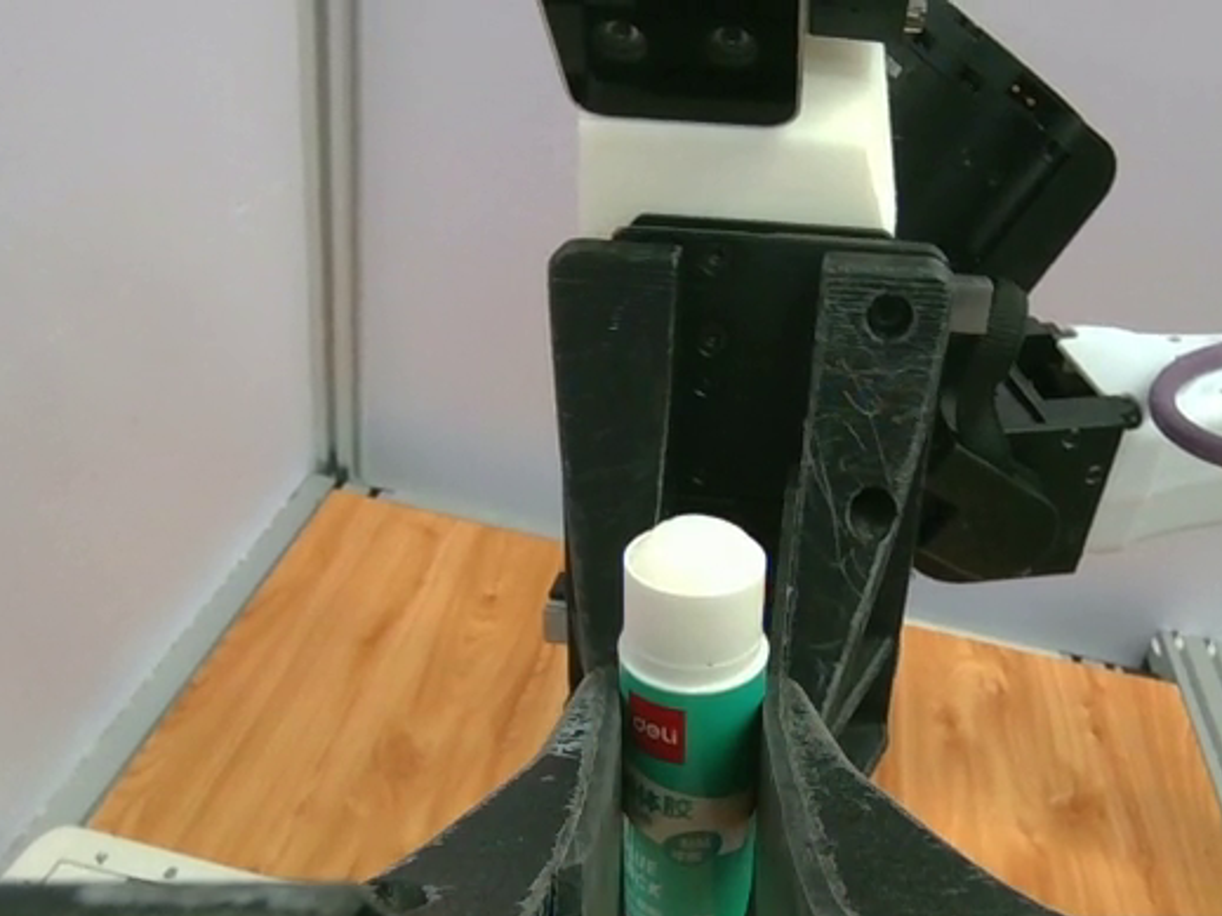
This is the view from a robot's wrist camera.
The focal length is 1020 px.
distance from camera to the small white cap at pixel 691,646? (Unit: centimetres)
Answer: 12.2
How wide does the small white cap at pixel 691,646 measure? (Unit: centimetres)
Answer: 1.6
